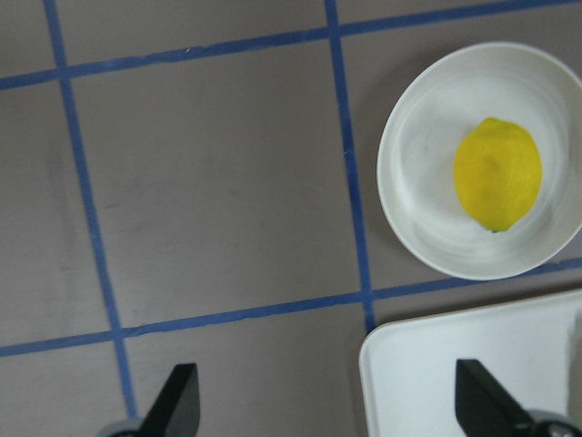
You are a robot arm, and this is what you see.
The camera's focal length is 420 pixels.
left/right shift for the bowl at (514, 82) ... 18.2 centimetres to the right.
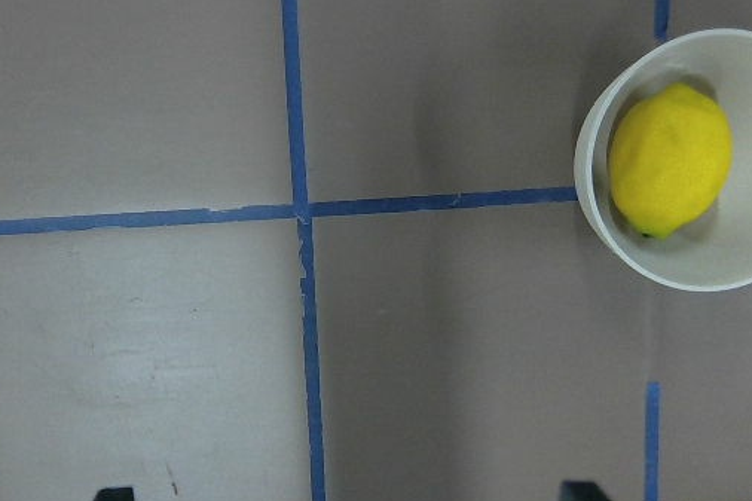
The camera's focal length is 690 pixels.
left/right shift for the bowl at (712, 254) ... 25.6 centimetres to the right.
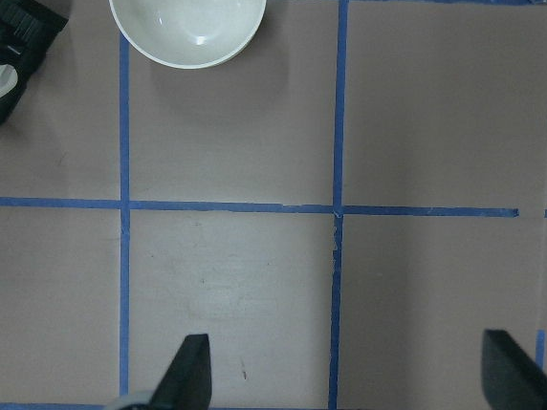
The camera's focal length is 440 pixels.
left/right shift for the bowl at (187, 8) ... 14.7 centimetres to the left.
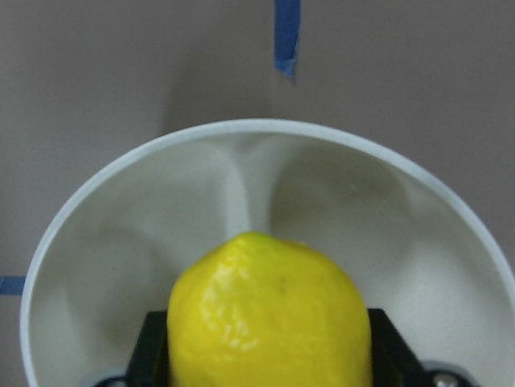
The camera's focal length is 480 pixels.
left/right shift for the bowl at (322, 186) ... 2.7 centimetres to the right.
